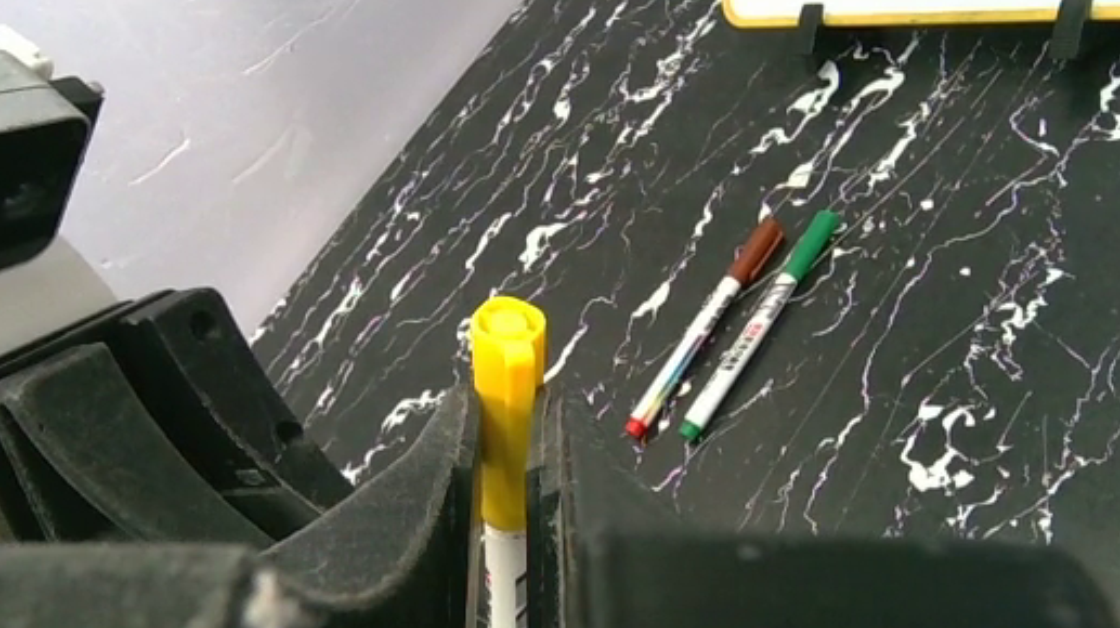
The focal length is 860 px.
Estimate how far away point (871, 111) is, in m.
0.485
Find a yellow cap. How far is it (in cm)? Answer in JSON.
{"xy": [505, 328], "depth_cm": 14.0}
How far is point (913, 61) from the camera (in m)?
0.489
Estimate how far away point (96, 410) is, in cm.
16.7
